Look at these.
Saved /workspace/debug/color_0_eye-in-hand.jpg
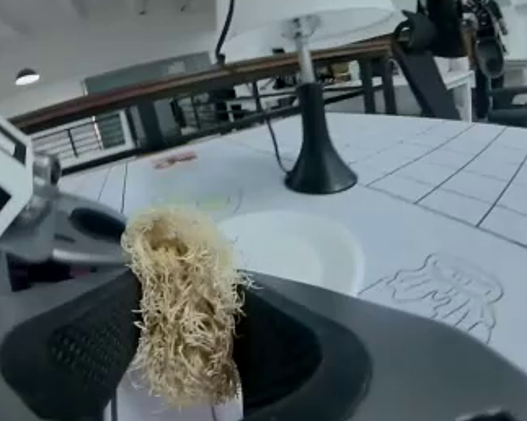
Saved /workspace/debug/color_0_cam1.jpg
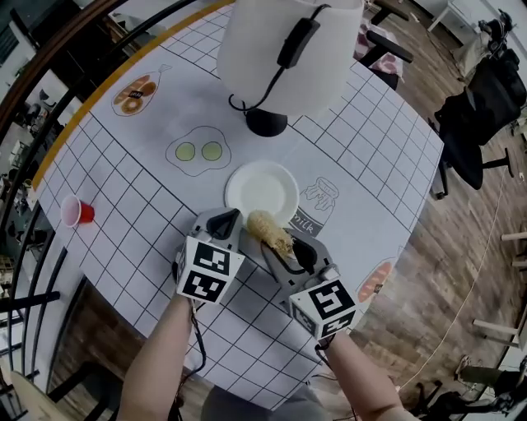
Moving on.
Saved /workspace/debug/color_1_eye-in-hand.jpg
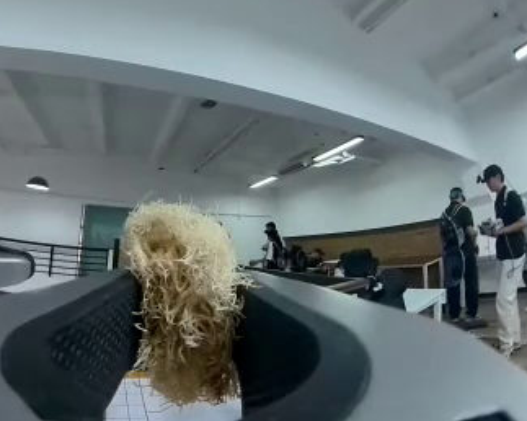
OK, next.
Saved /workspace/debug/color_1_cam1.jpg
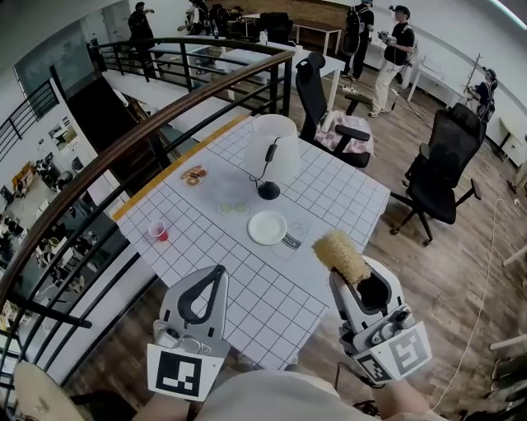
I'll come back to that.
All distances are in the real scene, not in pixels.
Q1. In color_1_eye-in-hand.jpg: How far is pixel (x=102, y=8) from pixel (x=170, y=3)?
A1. ~0.443 meters

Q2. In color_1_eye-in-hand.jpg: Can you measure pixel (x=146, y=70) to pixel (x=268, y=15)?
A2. ~1.139 meters

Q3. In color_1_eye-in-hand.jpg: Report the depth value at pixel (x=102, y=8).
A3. ~0.861 meters

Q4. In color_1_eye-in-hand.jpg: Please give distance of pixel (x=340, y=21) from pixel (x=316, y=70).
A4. ~0.997 meters

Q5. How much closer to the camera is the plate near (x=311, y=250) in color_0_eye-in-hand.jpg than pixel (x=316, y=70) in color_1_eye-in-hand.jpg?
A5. 1.467 meters

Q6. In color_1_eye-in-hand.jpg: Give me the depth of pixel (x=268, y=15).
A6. ~1.539 meters

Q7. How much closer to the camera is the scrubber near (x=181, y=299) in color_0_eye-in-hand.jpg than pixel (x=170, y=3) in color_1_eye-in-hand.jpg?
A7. 1.021 meters

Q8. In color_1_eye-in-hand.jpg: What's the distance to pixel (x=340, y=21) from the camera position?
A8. ~2.081 meters

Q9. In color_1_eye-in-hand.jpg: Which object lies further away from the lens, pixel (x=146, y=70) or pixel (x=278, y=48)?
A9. Pixel (x=278, y=48)

